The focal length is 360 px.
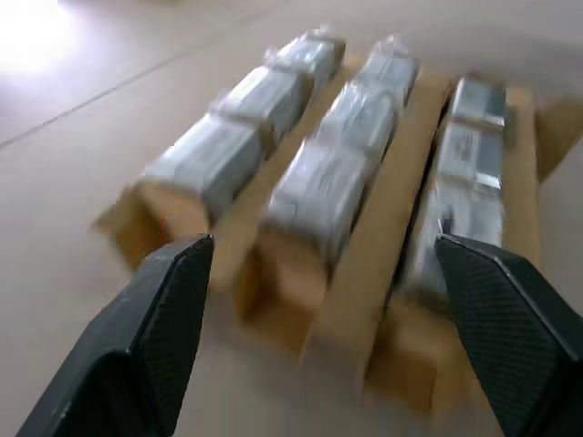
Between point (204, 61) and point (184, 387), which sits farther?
point (204, 61)

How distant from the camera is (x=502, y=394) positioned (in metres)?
0.069

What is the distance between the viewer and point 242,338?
0.119m

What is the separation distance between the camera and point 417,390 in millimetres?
108

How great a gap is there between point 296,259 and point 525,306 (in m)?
0.065

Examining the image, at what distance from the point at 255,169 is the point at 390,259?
0.064m

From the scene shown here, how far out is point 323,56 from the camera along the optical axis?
196 millimetres

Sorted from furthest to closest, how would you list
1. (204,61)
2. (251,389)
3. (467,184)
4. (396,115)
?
1. (204,61)
2. (396,115)
3. (467,184)
4. (251,389)

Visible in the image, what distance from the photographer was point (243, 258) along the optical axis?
0.114 meters

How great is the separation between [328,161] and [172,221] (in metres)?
0.060

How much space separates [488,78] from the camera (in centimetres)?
18.8

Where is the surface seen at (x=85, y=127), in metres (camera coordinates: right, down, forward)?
(-0.112, -0.050, 0.194)

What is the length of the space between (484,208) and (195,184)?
0.097m

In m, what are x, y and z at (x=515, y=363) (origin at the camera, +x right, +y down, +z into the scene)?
(0.041, 0.027, 0.065)

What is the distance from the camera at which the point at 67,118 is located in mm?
199

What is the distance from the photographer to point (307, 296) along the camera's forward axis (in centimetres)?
12.5

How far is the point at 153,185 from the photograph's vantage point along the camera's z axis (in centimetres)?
12.0

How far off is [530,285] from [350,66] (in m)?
0.176

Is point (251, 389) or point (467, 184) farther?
point (467, 184)

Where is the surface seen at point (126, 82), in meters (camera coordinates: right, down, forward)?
(-0.106, -0.087, 0.230)

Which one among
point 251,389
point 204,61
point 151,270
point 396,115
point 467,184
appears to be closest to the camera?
point 151,270

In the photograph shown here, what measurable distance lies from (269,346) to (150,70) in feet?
0.683

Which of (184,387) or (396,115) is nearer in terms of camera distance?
(184,387)
